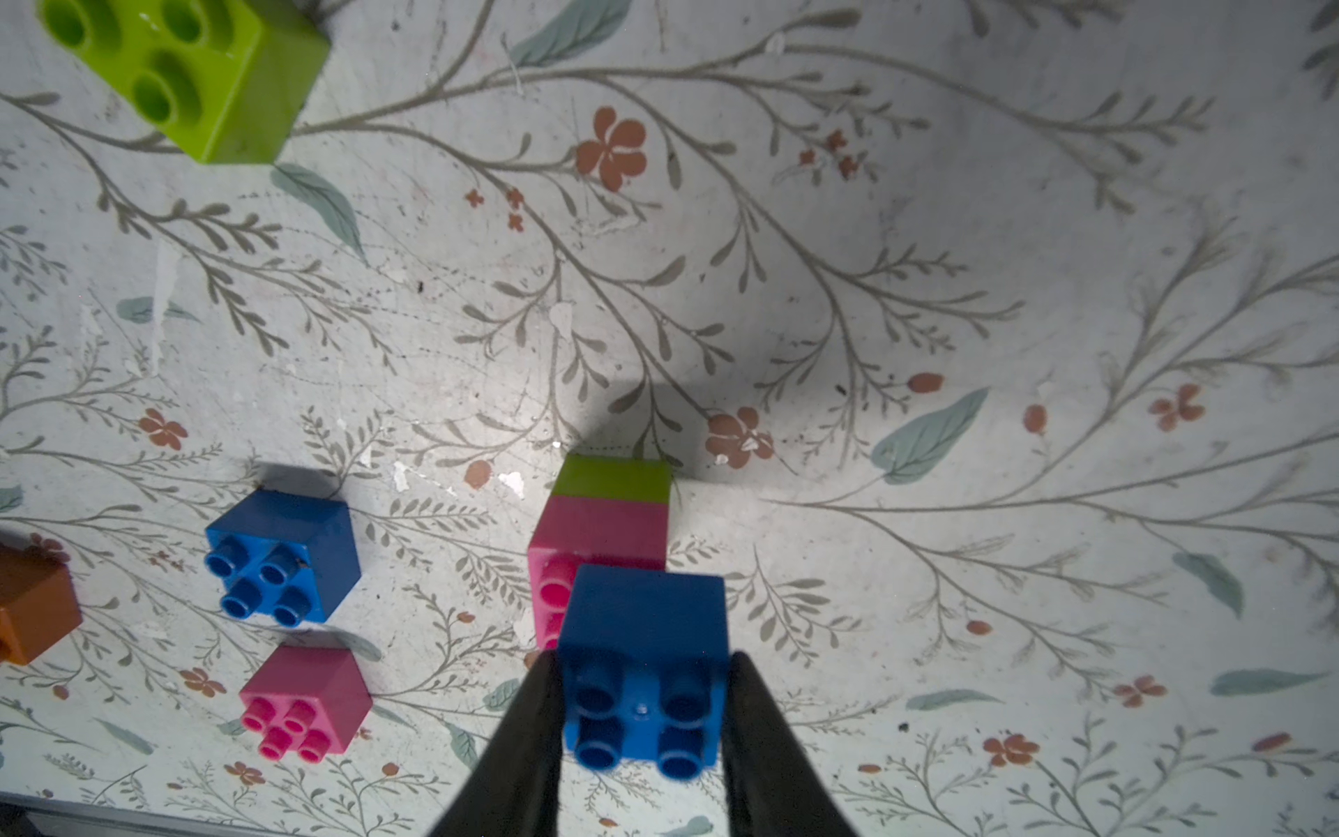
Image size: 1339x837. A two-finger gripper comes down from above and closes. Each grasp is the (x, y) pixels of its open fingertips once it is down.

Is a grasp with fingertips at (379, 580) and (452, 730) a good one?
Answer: No

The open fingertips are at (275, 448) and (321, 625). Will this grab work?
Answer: Yes

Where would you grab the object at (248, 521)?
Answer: [[211, 495], [382, 588]]

